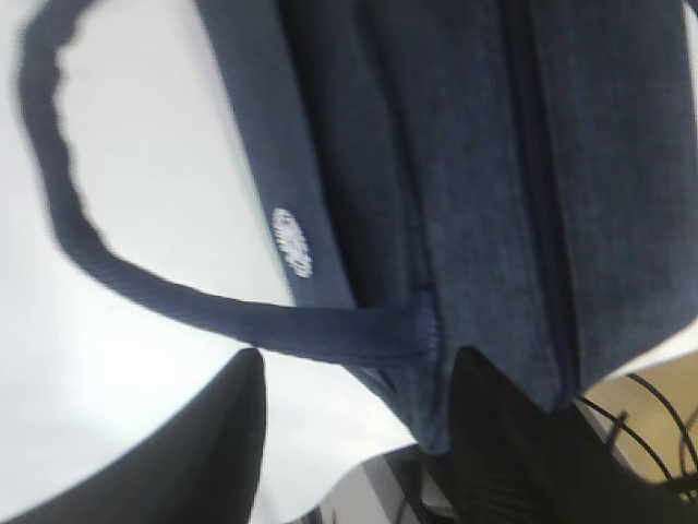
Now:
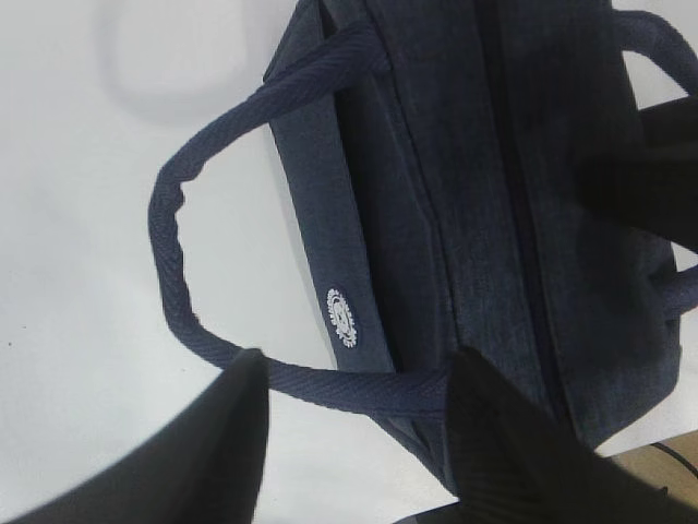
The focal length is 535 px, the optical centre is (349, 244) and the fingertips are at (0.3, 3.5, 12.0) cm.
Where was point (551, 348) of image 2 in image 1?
[565, 279]
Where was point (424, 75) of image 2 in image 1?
out of view
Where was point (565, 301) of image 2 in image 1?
[593, 218]
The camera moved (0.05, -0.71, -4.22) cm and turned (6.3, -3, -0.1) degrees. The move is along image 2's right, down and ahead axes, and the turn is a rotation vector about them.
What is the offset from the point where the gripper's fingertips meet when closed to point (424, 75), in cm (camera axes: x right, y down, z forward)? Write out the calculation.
Match in image 1: out of view, so can't triangulate
Estimated depth ≈ 15.8 cm
Right of the camera = (x - centre x) × depth / focal length = (424 - 349) × 15.8 / 535 = 2.2 cm
Down from the camera = (y - centre y) × depth / focal length = (75 - 244) × 15.8 / 535 = -5.0 cm
Offset = (right, down, depth) - fingertips = (2.2, -5.0, 15.8) - (0.3, 3.5, 12.0) = (1.9, -8.5, 3.8) cm
Is that point where the fingertips would close? no
